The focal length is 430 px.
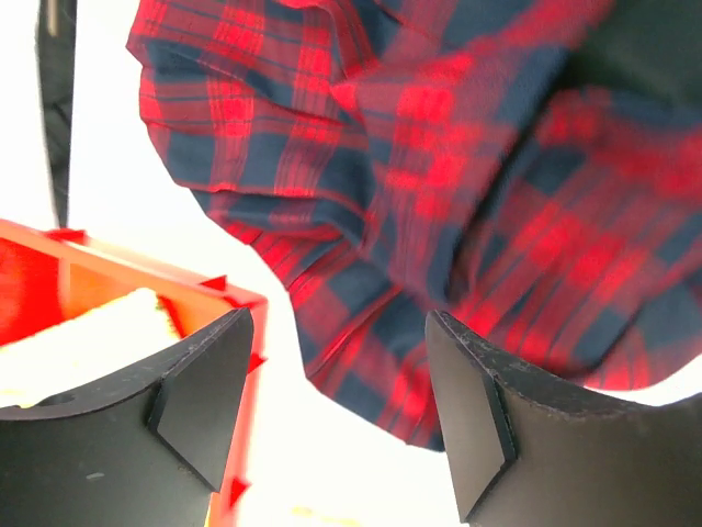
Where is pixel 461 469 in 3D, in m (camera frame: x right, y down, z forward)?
(0.026, 0.049, 0.104)

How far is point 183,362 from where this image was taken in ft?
0.31

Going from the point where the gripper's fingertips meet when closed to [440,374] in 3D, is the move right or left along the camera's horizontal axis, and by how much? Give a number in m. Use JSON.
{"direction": "right", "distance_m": 0.032}

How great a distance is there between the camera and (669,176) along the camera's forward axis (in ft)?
0.82

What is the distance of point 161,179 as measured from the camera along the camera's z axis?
0.41 meters

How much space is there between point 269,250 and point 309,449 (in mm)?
198

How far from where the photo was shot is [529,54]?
257mm

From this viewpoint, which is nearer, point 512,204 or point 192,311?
point 512,204

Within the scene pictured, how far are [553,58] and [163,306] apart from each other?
1.264 feet

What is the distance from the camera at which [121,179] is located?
0.42m

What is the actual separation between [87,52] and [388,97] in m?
0.32

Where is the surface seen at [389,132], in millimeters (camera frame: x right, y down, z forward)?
(24, -93, 291)

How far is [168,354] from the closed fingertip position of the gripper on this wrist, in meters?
0.06

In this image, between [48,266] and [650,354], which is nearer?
[650,354]

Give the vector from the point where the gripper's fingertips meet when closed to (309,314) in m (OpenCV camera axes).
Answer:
(-0.031, 0.021, 0.205)

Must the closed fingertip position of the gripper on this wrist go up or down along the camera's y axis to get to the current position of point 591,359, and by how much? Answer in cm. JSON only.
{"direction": "down", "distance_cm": 4.0}

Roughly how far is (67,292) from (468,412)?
1.672ft

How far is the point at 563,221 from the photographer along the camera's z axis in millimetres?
277

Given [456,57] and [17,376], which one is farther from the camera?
[17,376]

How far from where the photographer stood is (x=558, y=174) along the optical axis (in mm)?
276

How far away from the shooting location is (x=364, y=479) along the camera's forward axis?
0.40m

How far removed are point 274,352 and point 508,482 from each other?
35.0cm

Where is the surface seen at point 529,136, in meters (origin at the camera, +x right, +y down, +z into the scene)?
(0.113, -0.085, 0.274)

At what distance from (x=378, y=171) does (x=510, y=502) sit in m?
0.26

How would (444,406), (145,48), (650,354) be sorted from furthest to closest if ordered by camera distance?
(145,48), (650,354), (444,406)

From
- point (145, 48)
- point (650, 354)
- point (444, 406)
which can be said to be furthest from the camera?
point (145, 48)

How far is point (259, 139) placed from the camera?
1.117ft
